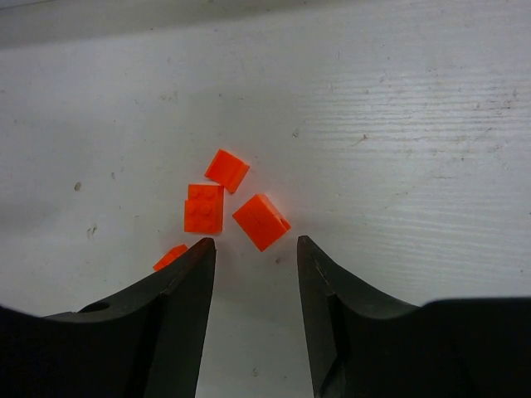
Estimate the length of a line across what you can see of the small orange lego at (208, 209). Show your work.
Physical size ≈ 1.8 cm
Opposite edges: (185, 208), (222, 210)
Size in the image = √((222 - 185)² + (210 - 208)²) = 37 px
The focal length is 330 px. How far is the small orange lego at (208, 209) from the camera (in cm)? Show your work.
Depth = focal length · physical size / size in the image = 330 · 1.8 / 37 = 16.1 cm
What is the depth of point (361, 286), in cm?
8.8
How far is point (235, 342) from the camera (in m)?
0.173
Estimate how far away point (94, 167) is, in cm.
18.7
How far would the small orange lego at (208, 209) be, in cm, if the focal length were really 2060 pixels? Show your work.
Depth = focal length · physical size / size in the image = 2060 · 1.8 / 37 = 100.2 cm
